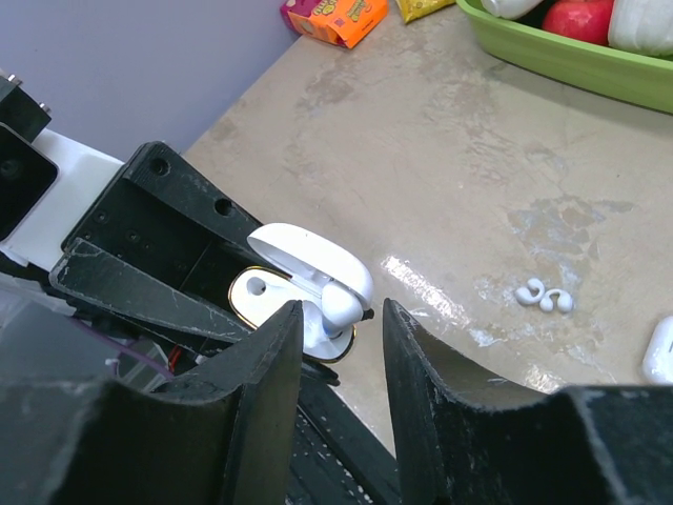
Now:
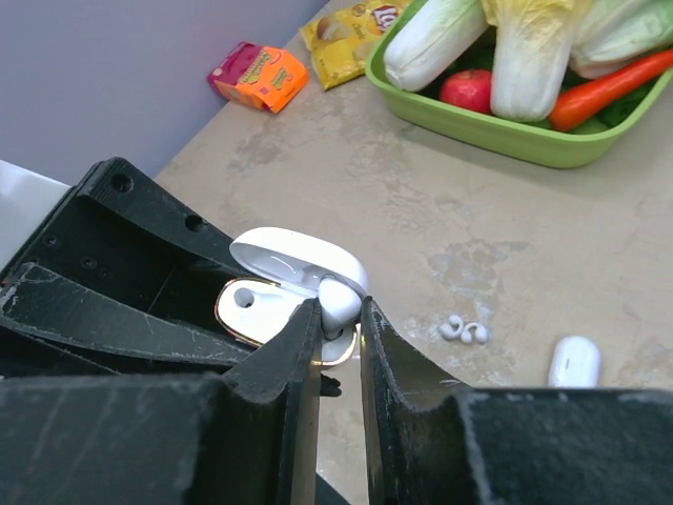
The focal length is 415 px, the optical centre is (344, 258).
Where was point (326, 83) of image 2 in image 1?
[408, 15]
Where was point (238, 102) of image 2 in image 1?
[311, 36]
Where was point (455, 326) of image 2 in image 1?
[534, 291]
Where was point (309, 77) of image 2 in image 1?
[390, 8]
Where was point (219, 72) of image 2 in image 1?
[292, 2]
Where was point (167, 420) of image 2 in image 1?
on the gripper
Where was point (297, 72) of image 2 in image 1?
[376, 2]
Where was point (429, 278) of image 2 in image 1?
[508, 236]
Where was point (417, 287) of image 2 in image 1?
[494, 245]
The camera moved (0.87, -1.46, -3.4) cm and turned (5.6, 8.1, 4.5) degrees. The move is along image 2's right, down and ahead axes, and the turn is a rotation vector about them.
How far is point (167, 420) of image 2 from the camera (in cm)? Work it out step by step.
Match in image 1: it moves with the camera, so can't triangulate
Depth ≈ 3.2 cm
